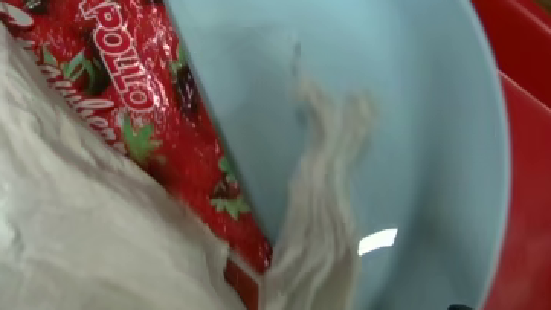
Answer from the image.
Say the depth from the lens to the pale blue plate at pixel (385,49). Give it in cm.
13.7 centimeters from the camera.
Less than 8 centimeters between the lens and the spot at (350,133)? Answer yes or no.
no
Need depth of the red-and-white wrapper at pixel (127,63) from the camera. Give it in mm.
Somewhere near 121 millimeters.
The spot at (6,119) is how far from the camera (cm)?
Maybe 10.6 centimeters.
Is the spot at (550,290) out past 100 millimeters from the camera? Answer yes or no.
yes
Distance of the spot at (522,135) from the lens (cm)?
Estimated at 17.2 centimeters.
